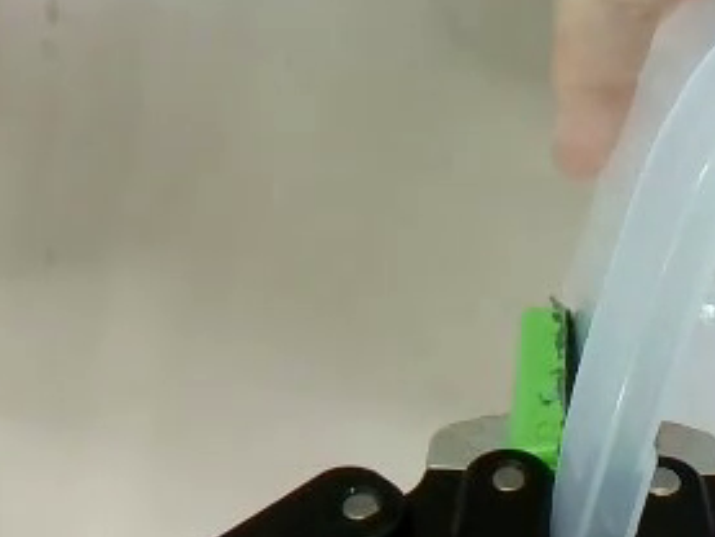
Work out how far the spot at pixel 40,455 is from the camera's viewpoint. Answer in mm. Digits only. 383
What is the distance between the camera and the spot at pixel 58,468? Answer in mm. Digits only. 385
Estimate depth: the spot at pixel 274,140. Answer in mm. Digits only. 322
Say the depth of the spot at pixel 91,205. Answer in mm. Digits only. 336
